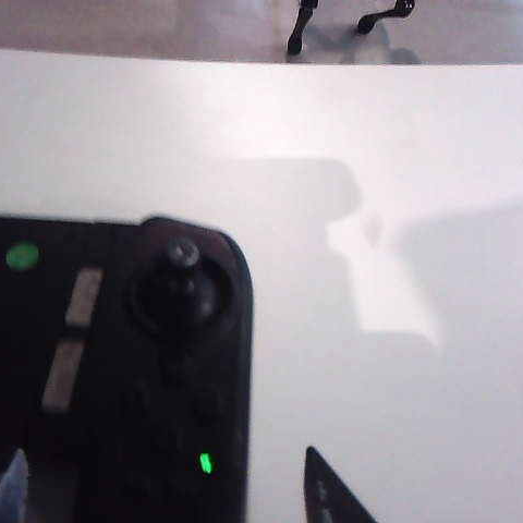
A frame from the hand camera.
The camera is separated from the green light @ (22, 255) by 159mm.
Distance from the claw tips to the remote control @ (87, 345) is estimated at 47mm.
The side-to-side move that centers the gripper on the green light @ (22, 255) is 52mm to the left.
